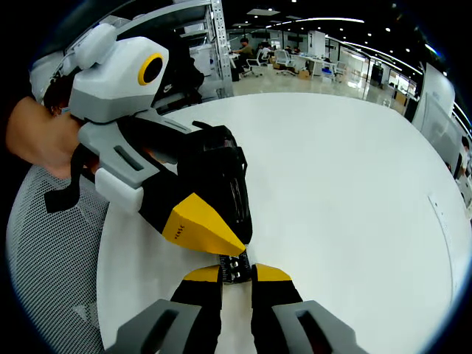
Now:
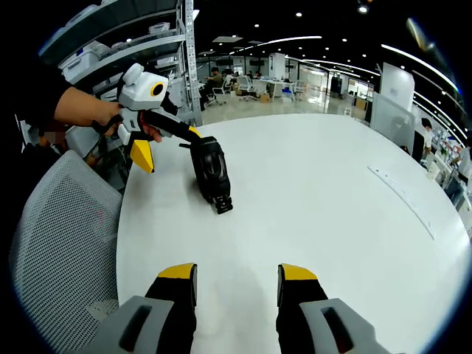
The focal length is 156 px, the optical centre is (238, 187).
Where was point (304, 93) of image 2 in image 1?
[344, 75]
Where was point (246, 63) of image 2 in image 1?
[284, 37]
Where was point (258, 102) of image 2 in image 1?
[296, 77]
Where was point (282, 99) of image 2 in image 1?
[322, 78]
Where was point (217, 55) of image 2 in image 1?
[253, 28]
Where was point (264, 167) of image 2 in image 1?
[310, 184]
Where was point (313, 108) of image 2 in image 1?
[352, 93]
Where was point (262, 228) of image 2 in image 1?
hidden
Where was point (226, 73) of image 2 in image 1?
[263, 46]
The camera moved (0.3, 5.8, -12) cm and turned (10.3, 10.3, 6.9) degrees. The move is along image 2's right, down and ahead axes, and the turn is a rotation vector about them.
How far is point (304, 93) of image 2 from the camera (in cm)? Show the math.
Match in image 1: (344, 75)
Lens distortion: too large to triangulate
Depth by eye ≈ 400.2 cm
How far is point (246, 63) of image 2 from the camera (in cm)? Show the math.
Match in image 1: (284, 37)
Lens distortion: too large to triangulate
Depth by eye ≈ 452.0 cm
